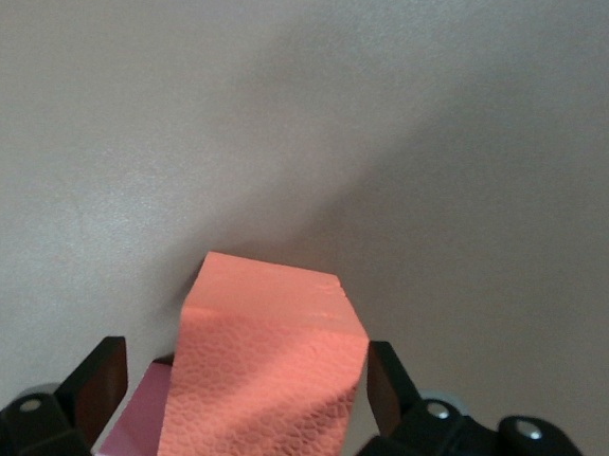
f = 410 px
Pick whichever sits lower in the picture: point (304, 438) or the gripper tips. point (304, 438)
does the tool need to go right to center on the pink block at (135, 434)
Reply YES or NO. NO
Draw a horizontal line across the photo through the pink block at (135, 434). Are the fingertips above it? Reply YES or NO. YES
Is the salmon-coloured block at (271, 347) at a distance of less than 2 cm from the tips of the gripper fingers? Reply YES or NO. NO
